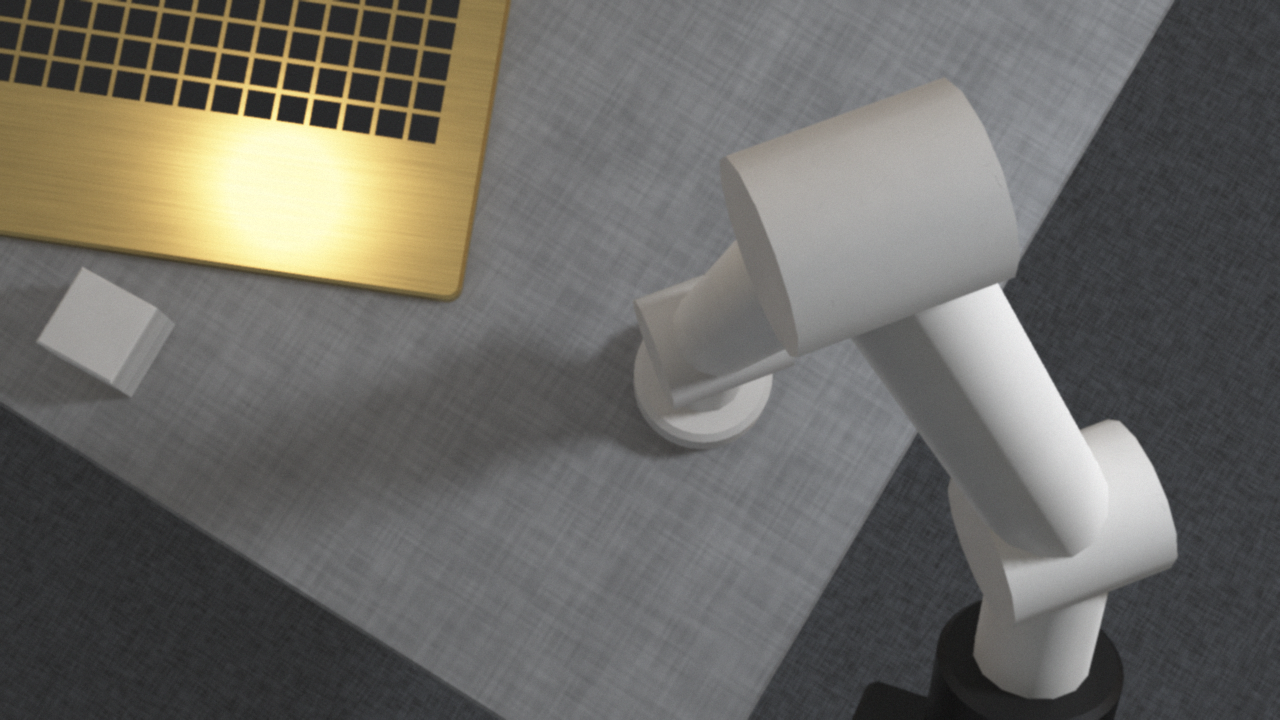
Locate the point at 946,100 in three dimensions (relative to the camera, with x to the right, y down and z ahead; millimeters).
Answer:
(80, -68, 513)

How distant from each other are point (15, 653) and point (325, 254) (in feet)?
2.73

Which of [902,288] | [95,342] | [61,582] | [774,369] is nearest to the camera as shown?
[902,288]

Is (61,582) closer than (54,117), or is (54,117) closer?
(54,117)

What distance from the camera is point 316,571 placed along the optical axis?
3.568 feet

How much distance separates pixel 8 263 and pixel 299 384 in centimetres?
18.1

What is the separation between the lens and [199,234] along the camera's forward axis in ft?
3.64

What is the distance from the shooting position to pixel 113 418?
110.2 cm

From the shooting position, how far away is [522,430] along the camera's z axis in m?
1.10

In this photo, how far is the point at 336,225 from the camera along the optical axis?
1111 mm

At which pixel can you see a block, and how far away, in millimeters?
(106, 332), 1062 millimeters

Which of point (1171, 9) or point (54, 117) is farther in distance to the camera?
point (1171, 9)

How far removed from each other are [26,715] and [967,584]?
0.86 m

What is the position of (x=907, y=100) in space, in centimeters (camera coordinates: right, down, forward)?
(7.1, -6.9, 51.9)

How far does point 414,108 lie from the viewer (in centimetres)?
112.3

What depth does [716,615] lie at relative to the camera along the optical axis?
1.09 meters

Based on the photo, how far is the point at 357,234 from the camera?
111.0cm

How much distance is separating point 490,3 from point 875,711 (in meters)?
0.51
